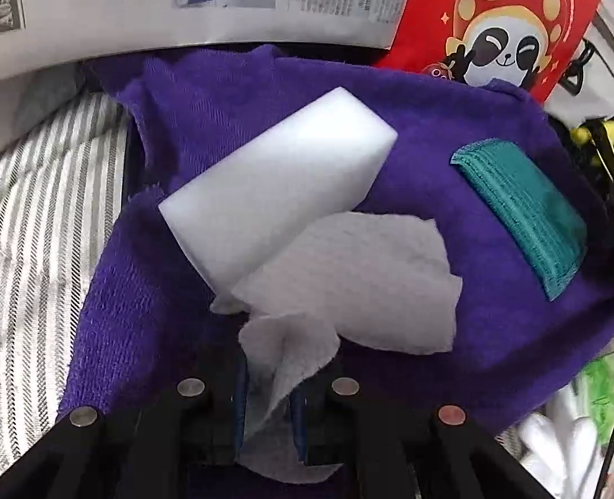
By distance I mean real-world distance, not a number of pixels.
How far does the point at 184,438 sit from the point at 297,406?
0.028 meters

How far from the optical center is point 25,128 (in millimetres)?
149

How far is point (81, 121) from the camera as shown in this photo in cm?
17.1

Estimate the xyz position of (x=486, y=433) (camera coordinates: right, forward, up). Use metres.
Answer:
(0.042, 0.064, -0.042)

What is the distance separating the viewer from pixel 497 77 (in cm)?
25.0

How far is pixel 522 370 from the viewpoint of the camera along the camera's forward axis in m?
0.144

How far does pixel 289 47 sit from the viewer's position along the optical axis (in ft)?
0.614

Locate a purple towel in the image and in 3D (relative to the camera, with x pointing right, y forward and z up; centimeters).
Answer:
[168,291], at (-4.2, 10.0, -1.3)

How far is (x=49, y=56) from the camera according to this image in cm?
9.6

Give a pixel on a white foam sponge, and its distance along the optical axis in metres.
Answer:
(270, 189), 0.097 metres

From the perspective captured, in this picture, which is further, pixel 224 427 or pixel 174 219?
pixel 174 219

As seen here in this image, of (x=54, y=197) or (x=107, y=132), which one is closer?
(x=54, y=197)

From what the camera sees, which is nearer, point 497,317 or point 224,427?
point 224,427

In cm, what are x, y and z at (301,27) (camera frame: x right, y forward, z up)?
(0.0, 17.8, 13.3)

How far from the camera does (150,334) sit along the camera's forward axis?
0.089 m

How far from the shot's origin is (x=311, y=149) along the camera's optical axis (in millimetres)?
104

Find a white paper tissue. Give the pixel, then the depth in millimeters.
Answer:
(355,291), 121 millimeters

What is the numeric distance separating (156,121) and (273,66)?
2.93 inches

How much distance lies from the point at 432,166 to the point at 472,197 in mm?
33

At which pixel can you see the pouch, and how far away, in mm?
(528, 213), 190 mm

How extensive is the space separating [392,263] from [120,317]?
0.094 m
